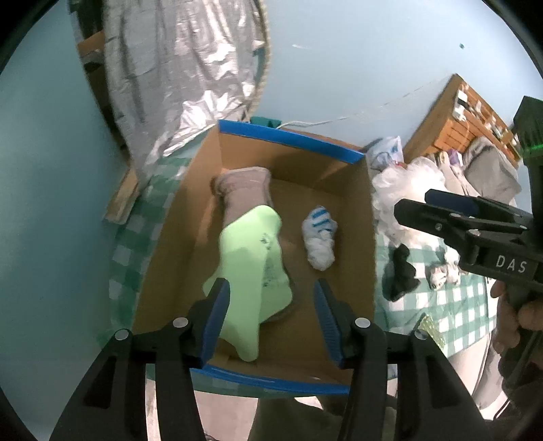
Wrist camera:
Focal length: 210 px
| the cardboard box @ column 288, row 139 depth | 27.3 centimeters. |
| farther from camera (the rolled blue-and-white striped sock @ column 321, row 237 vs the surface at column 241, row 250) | The rolled blue-and-white striped sock @ column 321, row 237. |
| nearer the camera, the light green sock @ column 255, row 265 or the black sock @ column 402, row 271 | The light green sock. |
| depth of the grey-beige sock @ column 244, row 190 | 26.2 centimeters. |
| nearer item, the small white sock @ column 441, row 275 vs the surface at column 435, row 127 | The small white sock @ column 441, row 275. |
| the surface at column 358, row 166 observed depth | 28.0 centimeters. |
